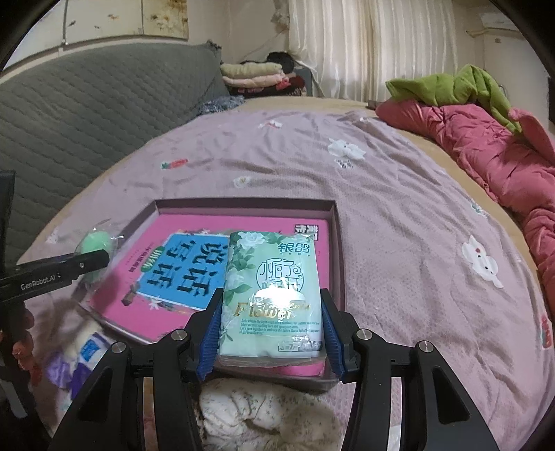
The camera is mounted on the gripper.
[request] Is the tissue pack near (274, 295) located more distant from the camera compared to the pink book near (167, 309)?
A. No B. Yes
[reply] A
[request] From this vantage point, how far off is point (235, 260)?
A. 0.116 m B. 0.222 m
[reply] A
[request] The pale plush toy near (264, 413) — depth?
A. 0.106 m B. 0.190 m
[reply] A
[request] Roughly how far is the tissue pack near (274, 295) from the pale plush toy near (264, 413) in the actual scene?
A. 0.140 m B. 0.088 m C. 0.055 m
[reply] B
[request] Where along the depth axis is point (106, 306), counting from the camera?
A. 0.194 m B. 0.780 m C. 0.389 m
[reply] A
